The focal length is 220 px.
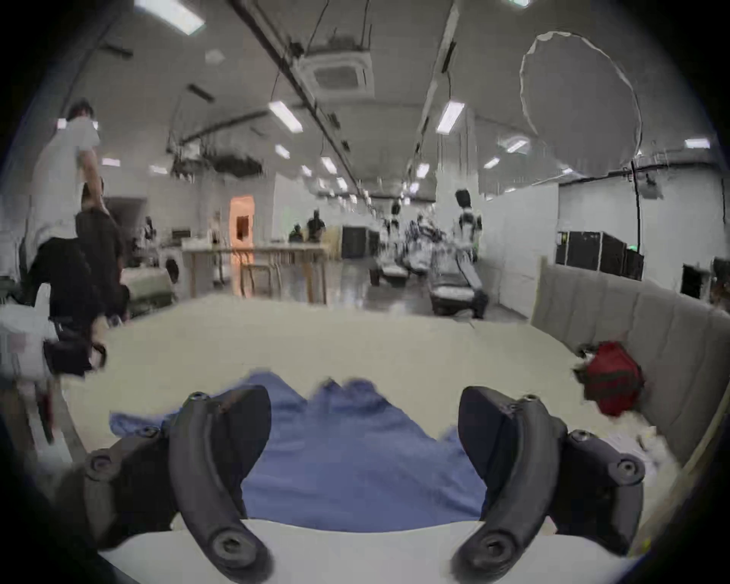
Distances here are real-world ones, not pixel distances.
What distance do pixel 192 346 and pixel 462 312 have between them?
246.6cm

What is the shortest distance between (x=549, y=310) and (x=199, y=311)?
1.766 metres

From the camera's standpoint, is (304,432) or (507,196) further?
(507,196)

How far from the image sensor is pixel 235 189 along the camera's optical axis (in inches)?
251.58

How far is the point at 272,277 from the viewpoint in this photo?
317.2 cm

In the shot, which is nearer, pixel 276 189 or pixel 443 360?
pixel 443 360

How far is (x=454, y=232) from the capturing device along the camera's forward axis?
242.1 centimetres

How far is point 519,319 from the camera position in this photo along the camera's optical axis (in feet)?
7.849

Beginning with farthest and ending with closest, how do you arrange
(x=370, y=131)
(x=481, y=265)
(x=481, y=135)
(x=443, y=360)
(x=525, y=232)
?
1. (x=370, y=131)
2. (x=481, y=135)
3. (x=481, y=265)
4. (x=525, y=232)
5. (x=443, y=360)

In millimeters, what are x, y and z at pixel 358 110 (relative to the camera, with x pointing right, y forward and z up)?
(-211, 5153, 5674)

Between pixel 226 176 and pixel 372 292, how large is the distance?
742.6 centimetres

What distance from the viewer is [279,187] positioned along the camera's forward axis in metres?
6.434

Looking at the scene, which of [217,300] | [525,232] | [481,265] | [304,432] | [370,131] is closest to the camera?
[304,432]

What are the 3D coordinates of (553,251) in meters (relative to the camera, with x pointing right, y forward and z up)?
(2.160, 1.831, 0.473)

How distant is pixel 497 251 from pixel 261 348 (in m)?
3.465

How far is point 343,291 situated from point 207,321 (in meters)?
2.868

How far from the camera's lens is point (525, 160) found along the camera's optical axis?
572.8cm

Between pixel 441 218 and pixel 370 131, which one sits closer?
pixel 441 218

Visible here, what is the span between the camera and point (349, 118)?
5645 mm

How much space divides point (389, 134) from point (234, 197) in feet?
20.030

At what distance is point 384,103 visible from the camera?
472.2 cm

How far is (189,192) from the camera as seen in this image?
5.289 m

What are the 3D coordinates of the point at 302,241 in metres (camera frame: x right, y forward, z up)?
(-1.936, 6.327, 1.567)
